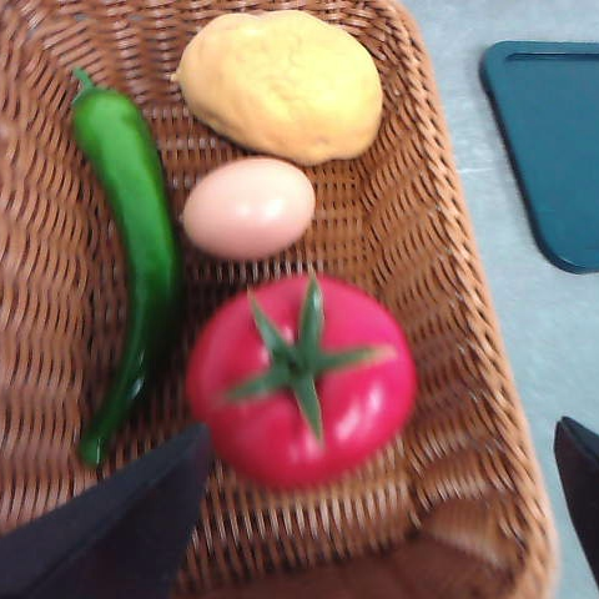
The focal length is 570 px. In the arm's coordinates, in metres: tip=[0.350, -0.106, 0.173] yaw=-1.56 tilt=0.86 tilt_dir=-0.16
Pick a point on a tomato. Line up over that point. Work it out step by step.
Tomato: pixel (301, 378)
Where the gripper would land: (327, 518)
Gap right in the image ≈ -0.018 m
Gap up in the image ≈ 0.035 m
Image right, in the arm's axes = (cos(yaw), sin(yaw)) = (cos(-1.56), sin(-1.56)) = (0.011, -1.000)
Image up, in the arm's axes = (-sin(yaw), cos(yaw)) = (1.000, 0.011)
Move = gap right · image right + gap up · image up = -0.018 · (0.011, -1.000) + 0.035 · (1.000, 0.011) = (0.035, 0.018) m
Goal = tip + move = (0.350, -0.106) + (0.035, 0.018) = (0.385, -0.088) m
Distance to move = √(0.035² + 0.018²) = 0.039 m
Lined up to begin with (within 0.02 m)? 0.039 ≥ 0.02, so no
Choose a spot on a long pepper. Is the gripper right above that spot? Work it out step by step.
Long pepper: pixel (132, 262)
Where the gripper would land: (327, 518)
Gap right in the image ≈ -0.090 m
Gap up in the image ≈ 0.096 m
Image right, in the arm's axes = (cos(yaw), sin(yaw)) = (cos(-1.56), sin(-1.56)) = (0.011, -1.000)
Image up, in the arm's axes = (-sin(yaw), cos(yaw)) = (1.000, 0.011)
Move = gap right · image right + gap up · image up = -0.090 · (0.011, -1.000) + 0.096 · (1.000, 0.011) = (0.095, 0.091) m
Goal = tip + move = (0.350, -0.106) + (0.095, 0.091) = (0.445, -0.015) m
Distance to move = √(0.095² + 0.091²) = 0.132 m
Lined up (within 0.02 m)? 0.132 ≥ 0.02, so no
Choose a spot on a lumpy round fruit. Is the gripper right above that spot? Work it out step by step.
Lumpy round fruit: pixel (283, 82)
Where the gripper would land: (327, 518)
Gap right in the image ≈ -0.034 m
Gap up in the image ≈ 0.173 m
Image right, in the arm's axes = (cos(yaw), sin(yaw)) = (cos(-1.56), sin(-1.56)) = (0.011, -1.000)
Image up, in the arm's axes = (-sin(yaw), cos(yaw)) = (1.000, 0.011)
Move = gap right · image right + gap up · image up = -0.034 · (0.011, -1.000) + 0.173 · (1.000, 0.011) = (0.173, 0.036) m
Goal = tip + move = (0.350, -0.106) + (0.173, 0.036) = (0.523, -0.070) m
Distance to move = √(0.173² + 0.036²) = 0.177 m
Lined up (within 0.02 m)? 0.177 ≥ 0.02, so no
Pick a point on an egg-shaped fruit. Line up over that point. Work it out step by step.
Egg-shaped fruit: pixel (248, 206)
Where the gripper would land: (327, 518)
Gap right in the image ≈ -0.045 m
Gap up in the image ≈ 0.121 m
Image right, in the arm's axes = (cos(yaw), sin(yaw)) = (cos(-1.56), sin(-1.56)) = (0.011, -1.000)
Image up, in the arm's axes = (-sin(yaw), cos(yaw)) = (1.000, 0.011)
Move = gap right · image right + gap up · image up = -0.045 · (0.011, -1.000) + 0.121 · (1.000, 0.011) = (0.121, 0.046) m
Goal = tip + move = (0.350, -0.106) + (0.121, 0.046) = (0.471, -0.060) m
Distance to move = √(0.121² + 0.046²) = 0.129 m
Lined up to begin with (within 0.02 m)? 0.129 ≥ 0.02, so no
